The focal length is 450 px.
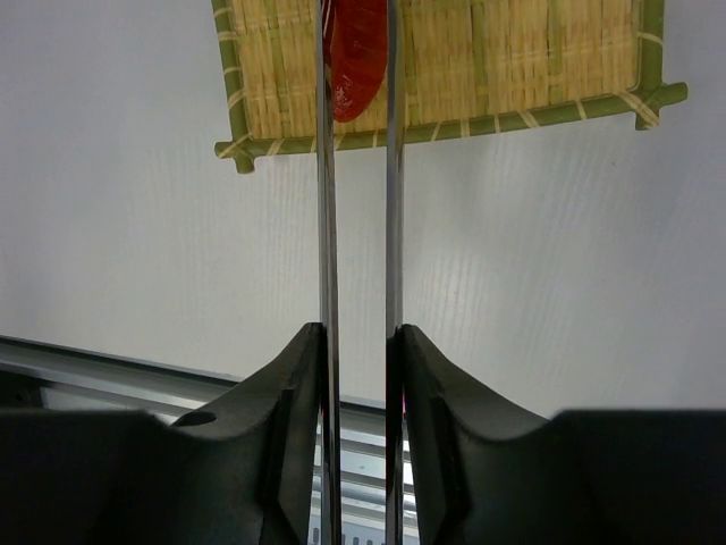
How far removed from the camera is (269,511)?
0.064 m

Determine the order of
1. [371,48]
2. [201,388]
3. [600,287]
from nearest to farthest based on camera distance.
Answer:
[371,48] → [600,287] → [201,388]

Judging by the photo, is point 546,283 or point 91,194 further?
point 91,194

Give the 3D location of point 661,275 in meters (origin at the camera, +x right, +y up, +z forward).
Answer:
(0.162, 0.001, 0.242)

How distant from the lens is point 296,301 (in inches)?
11.30

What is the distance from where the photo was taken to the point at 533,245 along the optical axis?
0.249 m

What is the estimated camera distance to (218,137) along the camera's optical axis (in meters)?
0.259

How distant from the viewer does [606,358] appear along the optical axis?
26.4cm

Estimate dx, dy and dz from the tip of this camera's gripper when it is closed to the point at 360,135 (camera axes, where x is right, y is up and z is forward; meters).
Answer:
(-0.002, 0.095, 0.087)

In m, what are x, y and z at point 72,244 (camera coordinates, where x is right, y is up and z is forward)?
(-0.204, 0.023, 0.303)

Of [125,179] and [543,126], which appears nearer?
[543,126]

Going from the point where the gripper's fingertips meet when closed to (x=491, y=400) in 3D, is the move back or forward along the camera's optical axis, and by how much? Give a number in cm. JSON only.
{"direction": "back", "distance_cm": 6.5}

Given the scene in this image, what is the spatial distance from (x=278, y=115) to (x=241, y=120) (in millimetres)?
20

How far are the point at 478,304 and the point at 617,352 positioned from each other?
0.087 metres

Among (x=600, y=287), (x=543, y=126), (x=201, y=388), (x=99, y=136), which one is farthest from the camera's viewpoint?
(x=201, y=388)

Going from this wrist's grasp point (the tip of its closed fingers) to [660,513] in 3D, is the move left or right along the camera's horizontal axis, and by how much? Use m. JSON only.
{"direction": "right", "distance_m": 0.022}

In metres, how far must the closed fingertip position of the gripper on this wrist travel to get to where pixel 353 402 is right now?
0.172

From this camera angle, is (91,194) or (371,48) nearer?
(371,48)

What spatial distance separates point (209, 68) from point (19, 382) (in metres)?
0.294

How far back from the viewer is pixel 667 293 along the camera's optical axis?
0.803 ft

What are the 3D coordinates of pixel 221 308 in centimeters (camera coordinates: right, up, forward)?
(-9.8, -2.1, 29.9)

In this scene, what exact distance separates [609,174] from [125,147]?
0.918 ft

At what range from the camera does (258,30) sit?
229mm

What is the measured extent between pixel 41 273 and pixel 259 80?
0.722 feet

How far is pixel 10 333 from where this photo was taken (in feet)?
1.120

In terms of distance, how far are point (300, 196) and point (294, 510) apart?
208mm

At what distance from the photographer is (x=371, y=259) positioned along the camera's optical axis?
0.268 m
